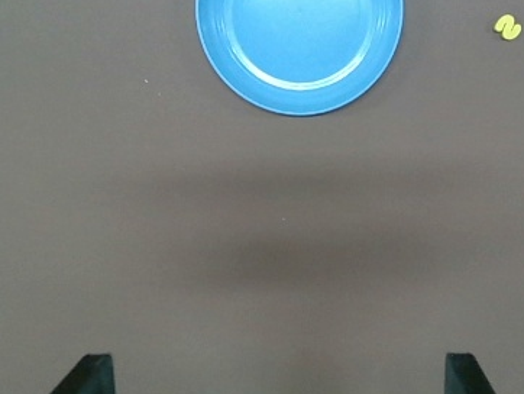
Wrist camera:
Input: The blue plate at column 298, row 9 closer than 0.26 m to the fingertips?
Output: no
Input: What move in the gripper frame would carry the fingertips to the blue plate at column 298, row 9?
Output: left by 0.008 m; up by 0.169 m; forward by 0.401 m
